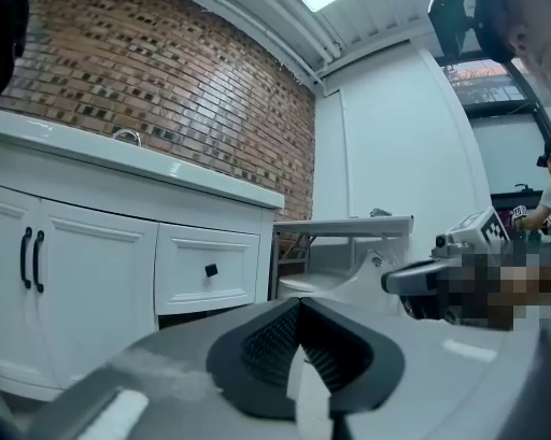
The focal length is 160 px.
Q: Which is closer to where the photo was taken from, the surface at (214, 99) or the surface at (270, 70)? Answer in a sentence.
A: The surface at (214, 99) is nearer the lens.
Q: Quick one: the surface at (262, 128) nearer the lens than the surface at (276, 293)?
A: no
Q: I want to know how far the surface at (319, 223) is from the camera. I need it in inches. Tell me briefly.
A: Around 26.7 inches.
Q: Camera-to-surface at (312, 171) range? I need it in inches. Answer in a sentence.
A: The depth is 57.1 inches.
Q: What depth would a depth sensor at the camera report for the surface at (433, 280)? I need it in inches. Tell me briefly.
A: Close to 5.2 inches.
